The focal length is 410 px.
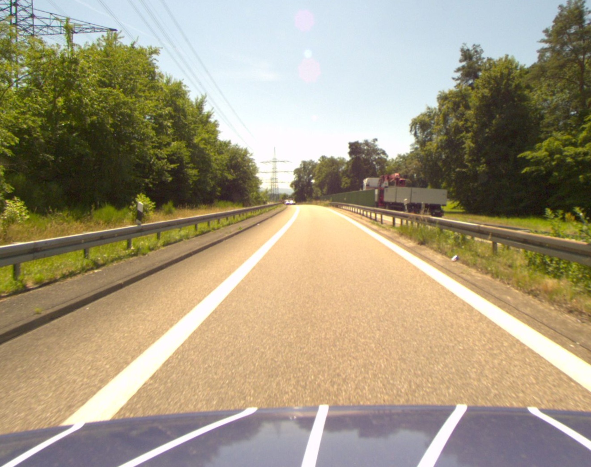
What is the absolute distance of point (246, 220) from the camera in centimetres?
2625

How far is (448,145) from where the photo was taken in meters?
40.6

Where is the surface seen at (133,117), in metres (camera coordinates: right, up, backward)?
(-9.13, 6.62, -23.37)

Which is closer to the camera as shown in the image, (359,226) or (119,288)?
(119,288)

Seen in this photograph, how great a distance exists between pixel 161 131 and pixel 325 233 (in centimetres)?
2018

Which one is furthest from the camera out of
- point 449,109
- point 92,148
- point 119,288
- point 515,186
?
point 449,109

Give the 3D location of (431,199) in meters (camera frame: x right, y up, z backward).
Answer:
(8.93, 2.26, -25.95)

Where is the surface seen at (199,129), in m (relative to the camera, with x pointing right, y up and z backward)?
(-9.20, 10.09, -39.55)

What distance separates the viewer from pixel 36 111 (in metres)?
19.4

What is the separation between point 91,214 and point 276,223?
10.5 m

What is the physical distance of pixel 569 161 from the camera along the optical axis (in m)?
28.0

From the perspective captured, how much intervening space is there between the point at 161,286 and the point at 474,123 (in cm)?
3665

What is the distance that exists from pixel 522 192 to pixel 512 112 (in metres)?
7.63

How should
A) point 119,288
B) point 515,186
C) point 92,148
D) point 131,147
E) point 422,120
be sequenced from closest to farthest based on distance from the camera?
1. point 119,288
2. point 92,148
3. point 131,147
4. point 515,186
5. point 422,120

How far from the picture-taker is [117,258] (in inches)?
401

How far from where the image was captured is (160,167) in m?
28.3

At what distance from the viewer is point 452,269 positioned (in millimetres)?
8443

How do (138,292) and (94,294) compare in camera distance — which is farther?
(138,292)

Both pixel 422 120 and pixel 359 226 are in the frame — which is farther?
pixel 422 120

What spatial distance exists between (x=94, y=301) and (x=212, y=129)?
36.0 meters

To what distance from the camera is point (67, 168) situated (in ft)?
79.9

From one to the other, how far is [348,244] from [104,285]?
7916 mm

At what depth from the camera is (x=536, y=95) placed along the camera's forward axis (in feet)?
112
